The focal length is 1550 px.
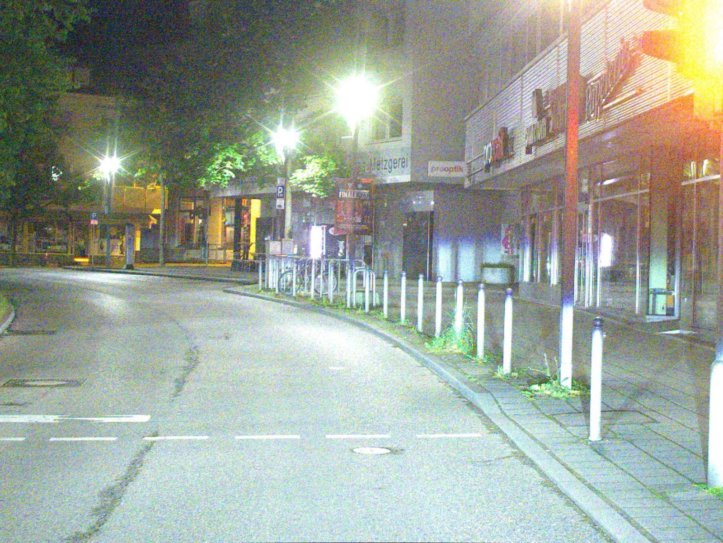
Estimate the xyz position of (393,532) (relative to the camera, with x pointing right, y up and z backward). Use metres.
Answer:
(0.17, -1.37, -8.22)

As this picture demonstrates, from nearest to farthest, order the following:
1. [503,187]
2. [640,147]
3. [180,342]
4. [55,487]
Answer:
[55,487] → [180,342] → [640,147] → [503,187]

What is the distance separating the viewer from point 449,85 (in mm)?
50821

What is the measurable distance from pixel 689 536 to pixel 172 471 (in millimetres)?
3835

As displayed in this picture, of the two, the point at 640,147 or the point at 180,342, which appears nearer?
the point at 180,342

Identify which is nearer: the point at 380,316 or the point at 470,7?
the point at 380,316

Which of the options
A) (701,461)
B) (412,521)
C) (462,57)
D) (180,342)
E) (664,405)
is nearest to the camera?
(412,521)

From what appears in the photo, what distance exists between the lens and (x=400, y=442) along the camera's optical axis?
38.5 feet

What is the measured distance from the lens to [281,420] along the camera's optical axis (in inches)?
523

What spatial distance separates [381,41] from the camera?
50.3 m

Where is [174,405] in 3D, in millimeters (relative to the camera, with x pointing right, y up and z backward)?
(-1745, -1242, -14480)

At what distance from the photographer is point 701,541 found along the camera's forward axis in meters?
7.72

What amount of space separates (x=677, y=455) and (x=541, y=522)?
98.8 inches

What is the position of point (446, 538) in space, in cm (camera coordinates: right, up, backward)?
(44, -138, -808)

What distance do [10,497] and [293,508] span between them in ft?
5.77

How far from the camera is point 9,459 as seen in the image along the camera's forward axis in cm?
1091

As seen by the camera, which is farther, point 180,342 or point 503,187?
point 503,187

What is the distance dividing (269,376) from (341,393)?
2.23 m

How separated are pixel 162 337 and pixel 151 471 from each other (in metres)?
14.0

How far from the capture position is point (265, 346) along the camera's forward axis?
22.5m

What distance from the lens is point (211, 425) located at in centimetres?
1296

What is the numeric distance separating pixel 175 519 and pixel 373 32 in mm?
42495

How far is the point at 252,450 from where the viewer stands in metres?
11.6
